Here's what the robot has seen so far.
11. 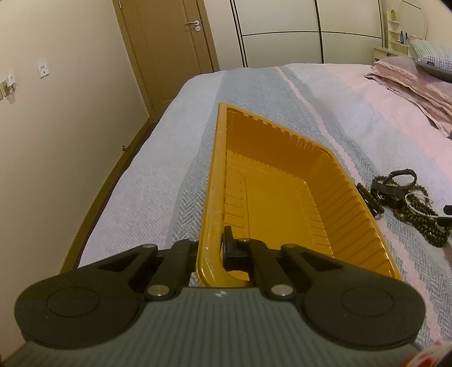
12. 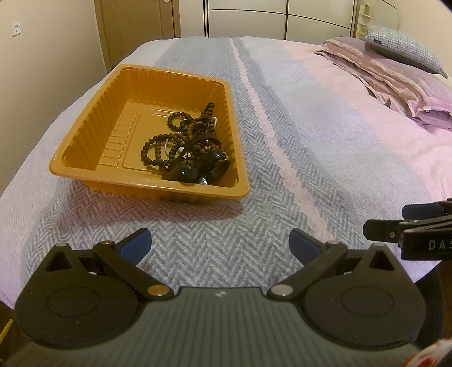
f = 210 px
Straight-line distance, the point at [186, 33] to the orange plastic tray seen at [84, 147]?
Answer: 88.2 inches
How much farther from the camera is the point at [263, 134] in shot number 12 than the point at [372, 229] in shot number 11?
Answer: 6.5 inches
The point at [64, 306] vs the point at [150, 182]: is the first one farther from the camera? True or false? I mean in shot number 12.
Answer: false
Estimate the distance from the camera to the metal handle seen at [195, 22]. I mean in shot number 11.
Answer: 66.2 inches
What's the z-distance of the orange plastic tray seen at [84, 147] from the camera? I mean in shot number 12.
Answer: 8.3 inches
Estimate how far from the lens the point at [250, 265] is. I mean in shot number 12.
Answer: 6.6 inches
